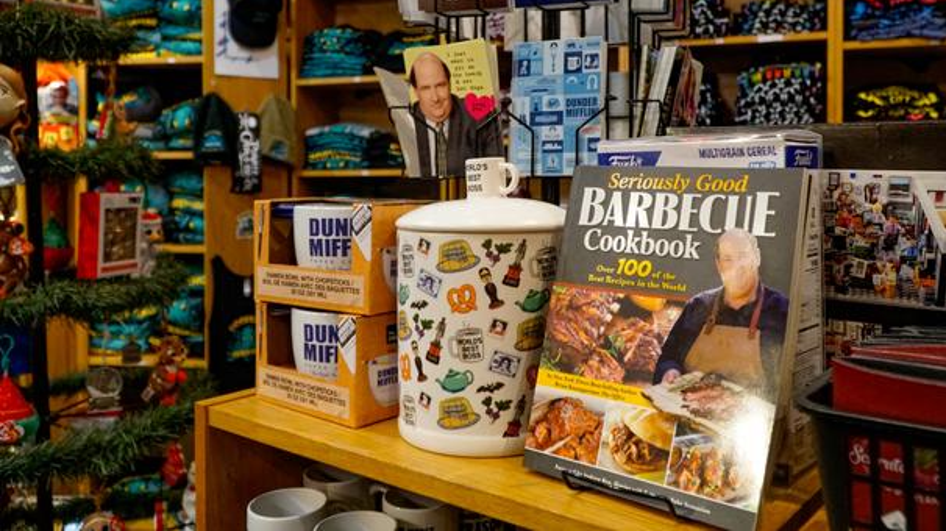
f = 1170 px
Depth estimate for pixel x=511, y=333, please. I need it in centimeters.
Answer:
102.2
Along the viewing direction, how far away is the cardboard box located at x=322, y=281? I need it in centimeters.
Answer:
113.4
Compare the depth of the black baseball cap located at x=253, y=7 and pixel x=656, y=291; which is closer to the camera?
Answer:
pixel x=656, y=291
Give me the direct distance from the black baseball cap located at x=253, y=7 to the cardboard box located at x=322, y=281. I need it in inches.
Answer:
77.1
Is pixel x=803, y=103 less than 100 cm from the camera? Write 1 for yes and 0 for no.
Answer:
0
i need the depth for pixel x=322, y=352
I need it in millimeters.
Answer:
1140
